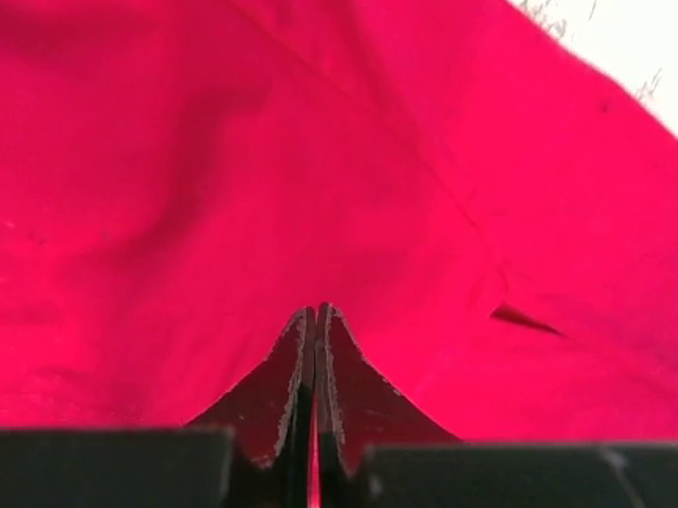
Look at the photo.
Tell me how far it is between point [208, 394] and point [670, 138]. [inches] -> 9.3
Tell me how far it is between point [285, 174] and point [525, 175]. [inches] -> 4.2
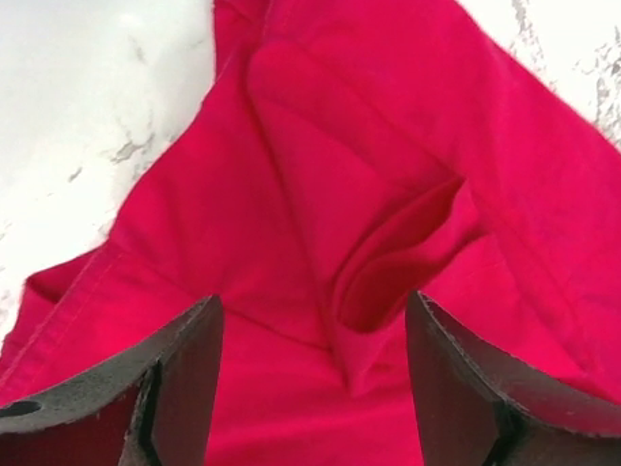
Tell me how far it is between point [181, 99] and point [226, 258]. [inches] -> 2.7
Tell me how far it is between point [341, 15] and point [234, 303]. [inches] -> 4.9
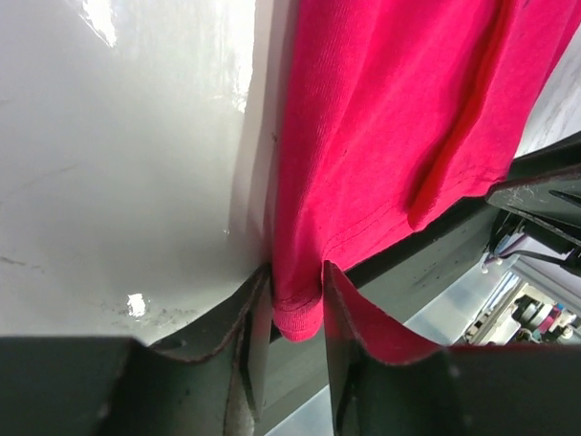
Tell me how far it is between point [135, 320] and point [365, 22]. [inches] -> 4.3
Tell me how far it is between point [186, 302] and point [156, 117]. [inches] -> 2.7
